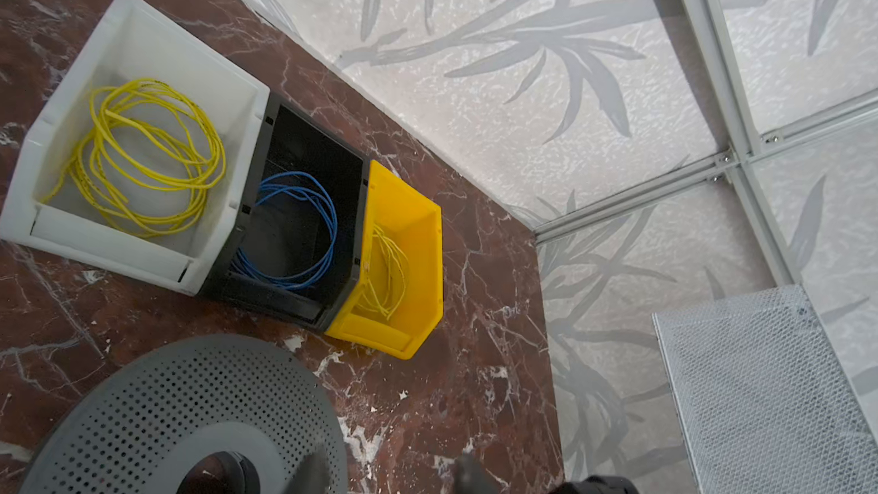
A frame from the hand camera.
**Is the yellow plastic bin located at column 400, row 210 within the 800mm mark from the gripper's fingertips when measured in a straight line? Format: JSON**
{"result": true}

**Tell me if the black plastic bin located at column 281, row 236 is on the right or left side of the gripper as shown in the photo. Format: JSON**
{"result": "left"}

